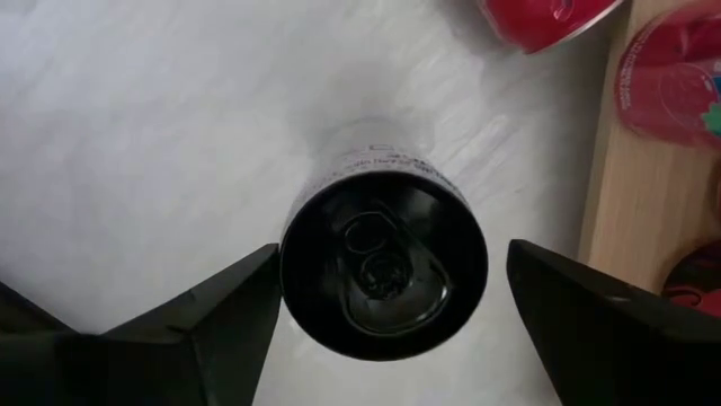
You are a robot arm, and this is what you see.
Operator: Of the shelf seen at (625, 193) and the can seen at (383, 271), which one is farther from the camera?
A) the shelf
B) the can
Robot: A
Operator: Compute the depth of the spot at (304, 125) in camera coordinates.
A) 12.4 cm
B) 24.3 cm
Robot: B
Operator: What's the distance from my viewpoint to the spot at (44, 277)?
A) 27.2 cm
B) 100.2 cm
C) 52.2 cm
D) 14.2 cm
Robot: A
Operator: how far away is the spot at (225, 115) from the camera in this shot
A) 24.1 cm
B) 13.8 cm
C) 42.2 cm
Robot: A
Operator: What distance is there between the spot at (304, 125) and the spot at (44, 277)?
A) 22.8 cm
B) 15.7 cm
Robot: A
